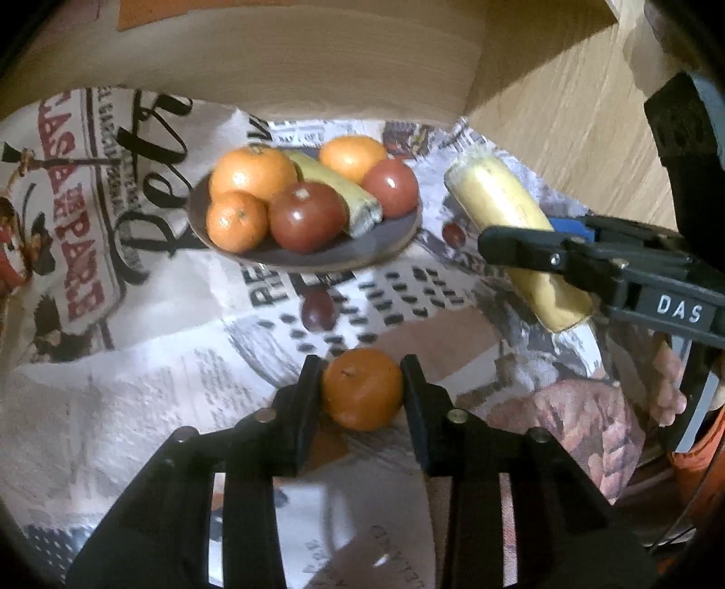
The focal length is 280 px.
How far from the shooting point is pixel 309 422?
0.265 feet

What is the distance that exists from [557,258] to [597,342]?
142 mm

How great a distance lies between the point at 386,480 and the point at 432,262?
0.511ft

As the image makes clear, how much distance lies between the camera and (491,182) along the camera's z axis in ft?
0.377

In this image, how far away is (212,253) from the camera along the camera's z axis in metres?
0.176

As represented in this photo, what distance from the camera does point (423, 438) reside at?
72mm

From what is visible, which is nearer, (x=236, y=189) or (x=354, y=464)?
(x=354, y=464)

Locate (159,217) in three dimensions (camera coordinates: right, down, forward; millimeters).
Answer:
(-180, -66, 192)

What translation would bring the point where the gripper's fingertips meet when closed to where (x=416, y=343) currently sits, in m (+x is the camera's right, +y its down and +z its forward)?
(0.031, -0.006, 0.024)

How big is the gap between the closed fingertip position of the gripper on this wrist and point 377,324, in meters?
0.036

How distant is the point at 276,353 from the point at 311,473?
0.065 m

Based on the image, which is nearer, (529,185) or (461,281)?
(461,281)

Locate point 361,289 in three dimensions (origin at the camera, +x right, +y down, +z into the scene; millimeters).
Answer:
(0, -2, 178)

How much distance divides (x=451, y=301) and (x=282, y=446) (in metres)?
0.148

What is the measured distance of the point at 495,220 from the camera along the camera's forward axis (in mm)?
118

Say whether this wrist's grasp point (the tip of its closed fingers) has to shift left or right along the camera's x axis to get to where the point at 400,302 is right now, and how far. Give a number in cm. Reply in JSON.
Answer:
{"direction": "right", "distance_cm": 2.4}

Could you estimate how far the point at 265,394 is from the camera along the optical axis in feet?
0.401

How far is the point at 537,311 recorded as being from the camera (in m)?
0.122

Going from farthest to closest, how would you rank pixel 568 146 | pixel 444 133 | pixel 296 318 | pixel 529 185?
1. pixel 444 133
2. pixel 529 185
3. pixel 568 146
4. pixel 296 318

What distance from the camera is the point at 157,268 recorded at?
0.158m

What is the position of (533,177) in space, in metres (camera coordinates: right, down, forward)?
(0.246, -0.165, 0.321)

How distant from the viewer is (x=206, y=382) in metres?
0.120

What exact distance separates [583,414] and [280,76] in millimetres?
435

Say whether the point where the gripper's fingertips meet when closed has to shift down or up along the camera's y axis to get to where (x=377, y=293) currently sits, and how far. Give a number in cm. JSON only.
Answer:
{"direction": "up", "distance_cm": 3.4}

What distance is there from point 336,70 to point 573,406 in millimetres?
421

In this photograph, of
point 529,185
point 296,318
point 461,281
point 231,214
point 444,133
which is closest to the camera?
point 231,214

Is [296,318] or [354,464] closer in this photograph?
[354,464]
